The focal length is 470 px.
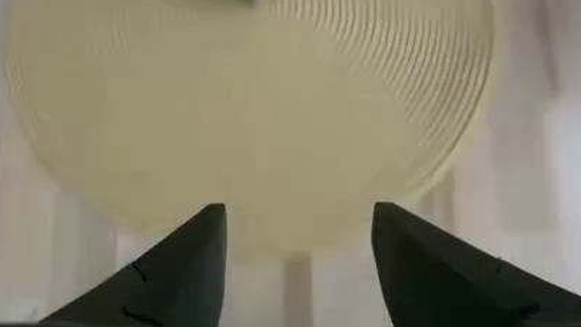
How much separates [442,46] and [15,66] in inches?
12.24

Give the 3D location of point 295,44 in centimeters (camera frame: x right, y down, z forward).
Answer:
(0.3, -8.7, 33.9)

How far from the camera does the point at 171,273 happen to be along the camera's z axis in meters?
0.070

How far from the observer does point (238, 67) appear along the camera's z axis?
0.332 m

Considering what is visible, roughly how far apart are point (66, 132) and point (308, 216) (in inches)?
6.96

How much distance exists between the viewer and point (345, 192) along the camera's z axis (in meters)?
0.324

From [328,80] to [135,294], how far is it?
28.8 centimetres

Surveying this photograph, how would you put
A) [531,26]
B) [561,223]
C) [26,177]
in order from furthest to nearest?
[531,26] → [561,223] → [26,177]

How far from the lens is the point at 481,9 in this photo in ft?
1.166

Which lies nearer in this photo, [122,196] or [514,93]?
[122,196]

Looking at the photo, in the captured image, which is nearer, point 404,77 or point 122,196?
point 122,196

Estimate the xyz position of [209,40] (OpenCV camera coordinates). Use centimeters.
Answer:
(-5.9, -9.0, 33.4)

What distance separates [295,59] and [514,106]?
16.3 centimetres

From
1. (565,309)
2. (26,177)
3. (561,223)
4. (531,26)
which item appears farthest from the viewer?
(531,26)

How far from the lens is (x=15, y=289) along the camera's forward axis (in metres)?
0.296

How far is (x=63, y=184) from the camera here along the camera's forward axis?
30.9 cm

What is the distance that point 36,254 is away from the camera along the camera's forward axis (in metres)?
0.300

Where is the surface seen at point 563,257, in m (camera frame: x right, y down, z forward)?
(0.186, 0.064, 0.330)

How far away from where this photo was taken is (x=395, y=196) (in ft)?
1.070

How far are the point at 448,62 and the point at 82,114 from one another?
0.266 m

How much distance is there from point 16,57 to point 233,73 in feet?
0.513

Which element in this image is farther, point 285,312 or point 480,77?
point 480,77

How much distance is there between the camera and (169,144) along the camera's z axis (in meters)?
0.319
